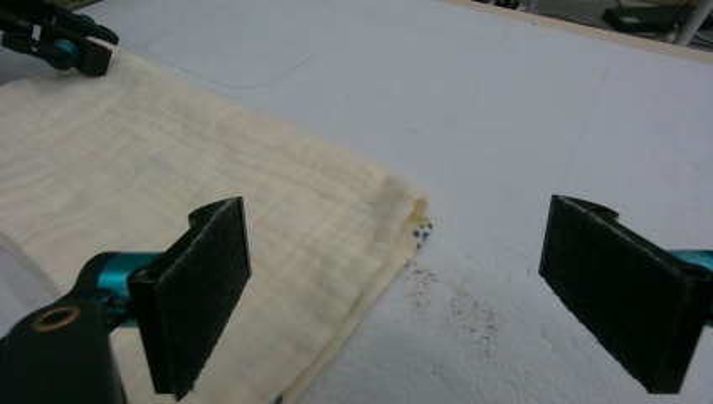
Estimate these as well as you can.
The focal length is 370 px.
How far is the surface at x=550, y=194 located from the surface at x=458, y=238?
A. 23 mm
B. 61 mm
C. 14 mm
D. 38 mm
B
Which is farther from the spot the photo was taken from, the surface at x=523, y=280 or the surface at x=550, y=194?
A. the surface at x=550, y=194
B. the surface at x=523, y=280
A
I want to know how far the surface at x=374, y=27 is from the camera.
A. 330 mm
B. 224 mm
A
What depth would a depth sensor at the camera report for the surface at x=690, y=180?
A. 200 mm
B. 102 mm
A
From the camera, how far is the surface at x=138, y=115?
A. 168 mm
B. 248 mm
B
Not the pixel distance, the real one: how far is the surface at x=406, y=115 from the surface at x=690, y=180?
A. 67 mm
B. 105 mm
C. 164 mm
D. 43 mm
C
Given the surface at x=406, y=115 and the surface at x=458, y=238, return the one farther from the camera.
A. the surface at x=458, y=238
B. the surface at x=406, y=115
B
